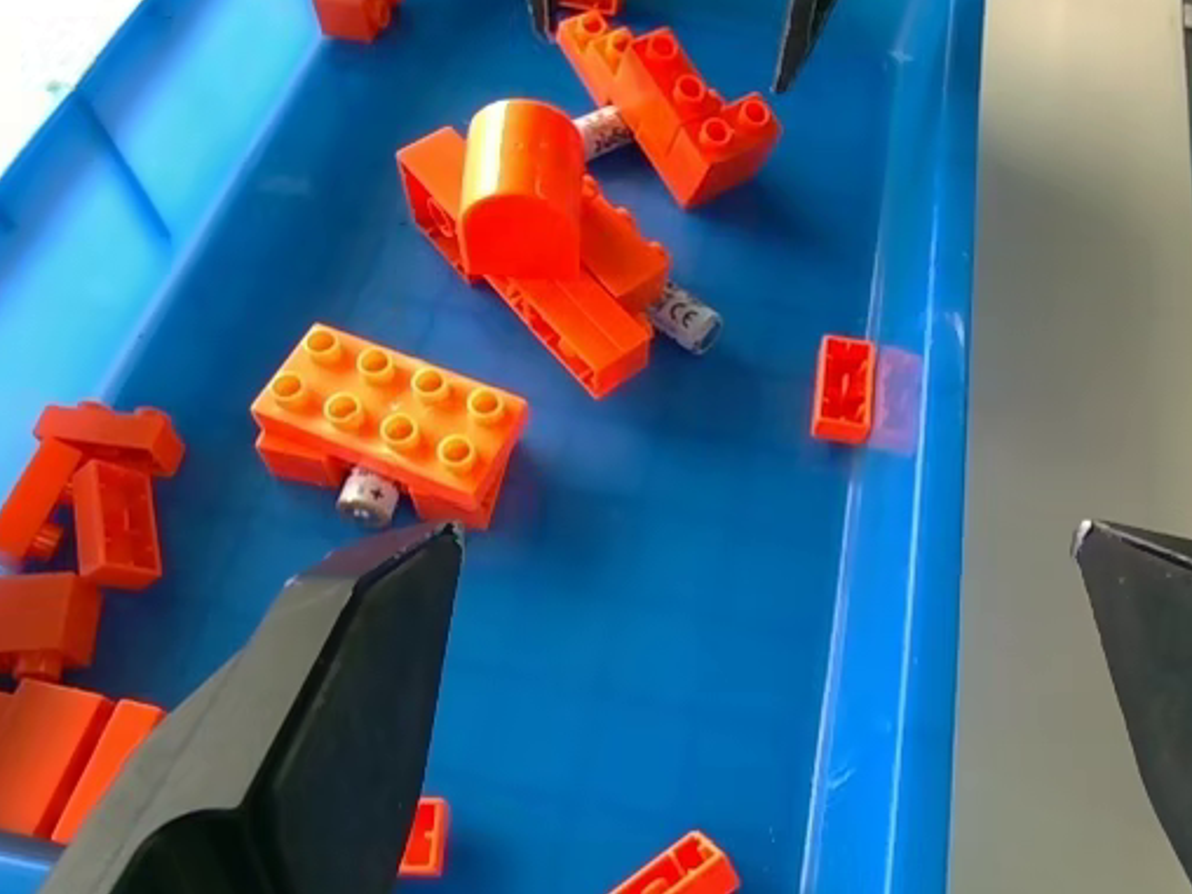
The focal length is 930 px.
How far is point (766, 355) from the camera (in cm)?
26.0
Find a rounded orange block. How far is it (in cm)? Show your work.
Location: (522, 170)
Edges: (517, 278), (525, 102)
Size in pixels = √((525 - 517)² + (278 - 102)²) = 176 px
Physical size ≈ 4.1 cm
Depth = focal length × physical size / size in pixels = 930 × 4.1 / 176 = 21.7 cm
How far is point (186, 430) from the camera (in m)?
0.23
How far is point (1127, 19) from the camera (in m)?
0.36
